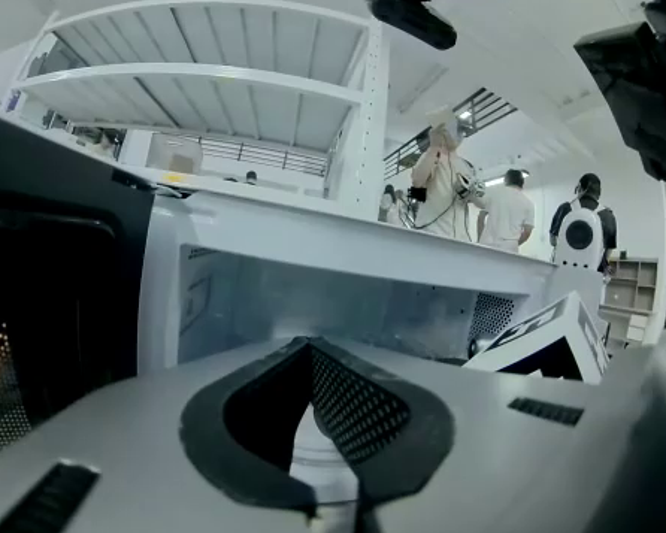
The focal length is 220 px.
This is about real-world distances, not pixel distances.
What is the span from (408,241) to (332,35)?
1.153m

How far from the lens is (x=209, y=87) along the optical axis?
0.622 metres

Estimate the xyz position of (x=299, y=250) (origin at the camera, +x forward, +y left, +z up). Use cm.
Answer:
(12.0, 1.8, 0.9)

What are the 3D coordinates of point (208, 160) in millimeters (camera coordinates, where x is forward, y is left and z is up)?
(4284, 2843, 2383)

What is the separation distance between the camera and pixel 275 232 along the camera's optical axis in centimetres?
11.6

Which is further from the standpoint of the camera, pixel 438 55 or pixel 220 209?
pixel 438 55

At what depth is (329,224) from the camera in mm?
122

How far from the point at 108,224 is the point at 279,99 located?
914 millimetres

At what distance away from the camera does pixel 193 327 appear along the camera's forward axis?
24.4cm

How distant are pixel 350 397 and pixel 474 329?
0.687ft

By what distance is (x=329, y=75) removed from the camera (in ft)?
3.221

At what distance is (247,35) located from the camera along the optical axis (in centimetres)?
68.1

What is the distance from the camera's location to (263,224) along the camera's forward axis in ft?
0.374

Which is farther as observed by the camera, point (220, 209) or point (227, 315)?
point (227, 315)

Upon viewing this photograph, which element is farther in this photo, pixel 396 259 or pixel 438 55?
pixel 438 55

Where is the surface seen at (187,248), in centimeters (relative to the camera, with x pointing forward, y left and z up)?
(11.6, 8.5, 0.8)

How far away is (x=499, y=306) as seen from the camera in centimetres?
20.7

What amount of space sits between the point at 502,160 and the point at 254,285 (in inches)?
183.04

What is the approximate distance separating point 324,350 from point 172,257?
9.2 centimetres

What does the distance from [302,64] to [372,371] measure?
54.94 inches

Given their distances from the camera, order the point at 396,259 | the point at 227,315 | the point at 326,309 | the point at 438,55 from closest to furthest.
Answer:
the point at 396,259 → the point at 227,315 → the point at 326,309 → the point at 438,55

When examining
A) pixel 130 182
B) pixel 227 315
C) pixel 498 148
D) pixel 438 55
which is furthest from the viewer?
pixel 498 148

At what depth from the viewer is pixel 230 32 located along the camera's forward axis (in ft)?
2.137
